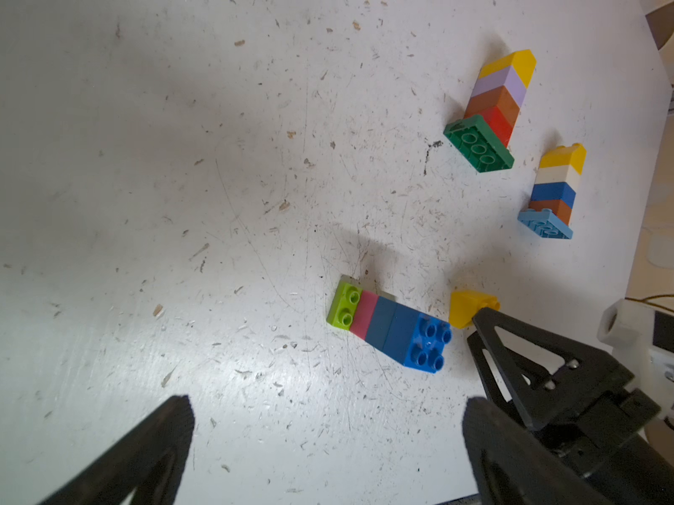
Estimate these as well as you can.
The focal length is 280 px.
i need the depth for the surface at (285, 359)
A. 0.097 meters B. 0.048 meters C. 0.403 meters D. 0.198 meters

D

Tell me if the surface at (130, 291) is nearer to the camera than 0.4 meters.
A. No B. Yes

B

Depth estimate for the surface at (185, 46), please.
A. 0.149 meters B. 0.106 meters

A

How far into the scene is the surface at (325, 339), counting from the camera?
A. 0.116 meters B. 0.398 meters C. 0.215 meters

C

